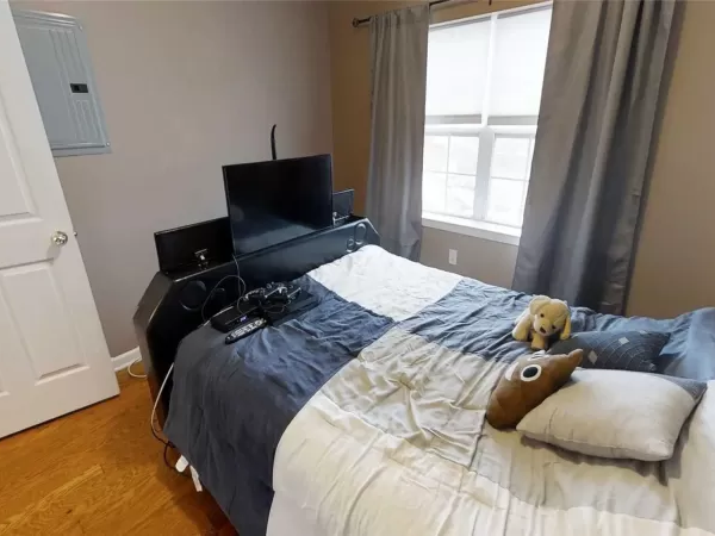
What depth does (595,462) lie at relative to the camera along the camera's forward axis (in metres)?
0.88

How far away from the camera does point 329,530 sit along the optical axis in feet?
2.84

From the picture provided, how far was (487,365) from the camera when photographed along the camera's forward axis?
1.24 meters

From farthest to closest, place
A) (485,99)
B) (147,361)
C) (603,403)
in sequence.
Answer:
(485,99) → (147,361) → (603,403)

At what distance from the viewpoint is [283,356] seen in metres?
1.32

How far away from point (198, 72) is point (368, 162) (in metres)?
1.31

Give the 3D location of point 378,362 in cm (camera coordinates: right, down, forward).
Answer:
(7, 32, 128)

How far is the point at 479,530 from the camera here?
0.75 m

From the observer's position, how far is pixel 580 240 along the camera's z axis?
206 cm

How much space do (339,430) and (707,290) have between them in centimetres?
209

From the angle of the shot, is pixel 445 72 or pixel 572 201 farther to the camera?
pixel 445 72

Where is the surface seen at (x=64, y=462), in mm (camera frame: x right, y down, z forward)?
(-1275, 852, 1670)

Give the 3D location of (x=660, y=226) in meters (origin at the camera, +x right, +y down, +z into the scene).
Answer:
(1.60, -0.22, 1.97)

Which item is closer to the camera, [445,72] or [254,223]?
[254,223]

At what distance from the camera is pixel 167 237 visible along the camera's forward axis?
1594 millimetres

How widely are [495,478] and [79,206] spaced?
2.27 metres

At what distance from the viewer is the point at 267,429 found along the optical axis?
42.2 inches

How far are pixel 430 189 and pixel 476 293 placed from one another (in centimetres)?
133

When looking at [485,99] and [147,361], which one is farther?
[485,99]

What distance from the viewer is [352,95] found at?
3015mm

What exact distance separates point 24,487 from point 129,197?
1.44 metres

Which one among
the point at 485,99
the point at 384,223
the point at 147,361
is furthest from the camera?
the point at 384,223

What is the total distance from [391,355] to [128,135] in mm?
1907
